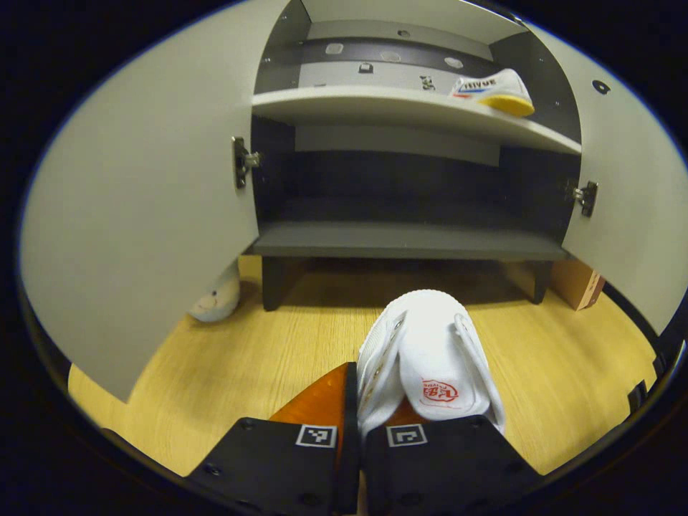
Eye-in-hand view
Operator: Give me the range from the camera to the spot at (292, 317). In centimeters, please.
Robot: ~32.9 centimeters.
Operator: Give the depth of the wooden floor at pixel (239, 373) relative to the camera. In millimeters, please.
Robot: ~231 millimeters.
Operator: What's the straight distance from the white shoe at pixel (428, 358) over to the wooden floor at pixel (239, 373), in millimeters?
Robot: ~232 millimeters.
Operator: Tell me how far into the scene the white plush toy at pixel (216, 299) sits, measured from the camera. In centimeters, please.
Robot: ~27.9 centimeters.
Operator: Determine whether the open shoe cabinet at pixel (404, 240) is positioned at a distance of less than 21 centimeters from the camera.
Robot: No.
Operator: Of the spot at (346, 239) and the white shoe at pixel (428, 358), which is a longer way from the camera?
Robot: The spot at (346, 239).
